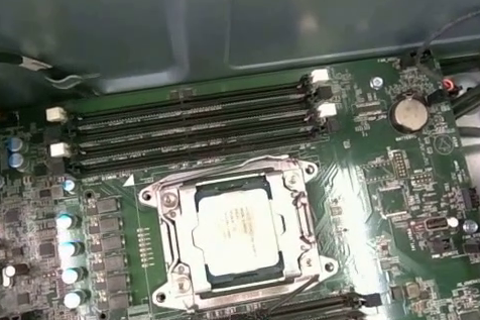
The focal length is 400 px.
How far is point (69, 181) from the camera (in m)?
0.216
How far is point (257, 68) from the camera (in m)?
0.237
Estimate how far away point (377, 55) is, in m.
0.247
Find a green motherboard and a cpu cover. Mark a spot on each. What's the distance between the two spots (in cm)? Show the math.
Green motherboard: at (393, 230), depth ≈ 23.0 cm
Cpu cover: at (297, 219), depth ≈ 22.2 cm
Gap in the image plane ≈ 5.7 cm
Depth gap = 23.0 - 22.2 = 0.8 cm
Total distance = √(gap in the image plane² + depth gap²) = √(5.7² + 0.8²) = 5.8 cm
